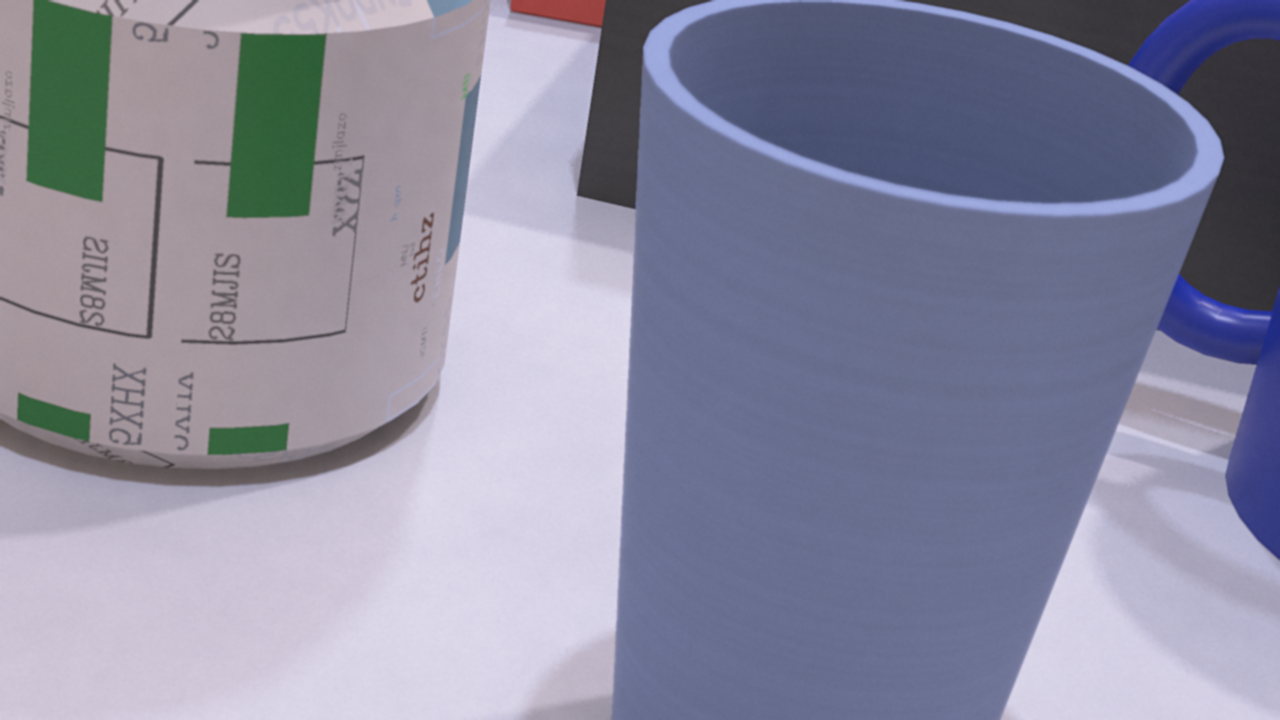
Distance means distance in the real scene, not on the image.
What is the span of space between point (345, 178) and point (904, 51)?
3.59 inches

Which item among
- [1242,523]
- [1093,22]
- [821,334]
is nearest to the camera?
[821,334]

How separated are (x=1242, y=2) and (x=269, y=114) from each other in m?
0.166

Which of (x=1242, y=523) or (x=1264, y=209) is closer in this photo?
(x=1242, y=523)

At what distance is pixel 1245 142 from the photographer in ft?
1.537

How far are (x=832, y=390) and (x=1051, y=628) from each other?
0.121m

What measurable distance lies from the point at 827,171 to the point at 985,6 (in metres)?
0.218

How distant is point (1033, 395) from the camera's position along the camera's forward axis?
275mm

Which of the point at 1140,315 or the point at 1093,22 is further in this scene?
the point at 1093,22

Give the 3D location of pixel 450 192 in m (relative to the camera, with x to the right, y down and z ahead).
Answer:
(-0.030, -0.027, 0.388)

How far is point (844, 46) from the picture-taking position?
31.9 cm

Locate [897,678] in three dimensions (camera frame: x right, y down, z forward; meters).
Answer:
(0.031, 0.039, 0.294)

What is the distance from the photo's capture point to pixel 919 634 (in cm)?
29.1

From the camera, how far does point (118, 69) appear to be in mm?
347

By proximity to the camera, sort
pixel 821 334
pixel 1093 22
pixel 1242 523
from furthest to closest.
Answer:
pixel 1093 22 → pixel 1242 523 → pixel 821 334

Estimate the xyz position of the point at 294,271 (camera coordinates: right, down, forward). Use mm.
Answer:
(-52, -13, 367)

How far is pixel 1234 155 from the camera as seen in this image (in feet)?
1.542

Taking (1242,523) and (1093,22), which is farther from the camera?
(1093,22)

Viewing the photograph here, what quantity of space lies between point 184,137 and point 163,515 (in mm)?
59

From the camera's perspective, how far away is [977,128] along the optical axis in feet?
1.055

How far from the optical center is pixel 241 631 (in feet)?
1.134

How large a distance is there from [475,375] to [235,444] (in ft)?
0.201

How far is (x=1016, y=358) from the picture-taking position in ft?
0.887
